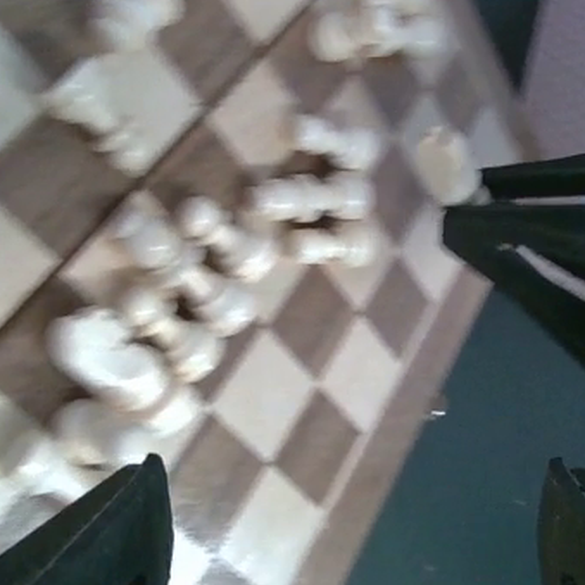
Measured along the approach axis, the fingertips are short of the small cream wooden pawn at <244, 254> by four inches.
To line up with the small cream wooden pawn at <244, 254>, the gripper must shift left.
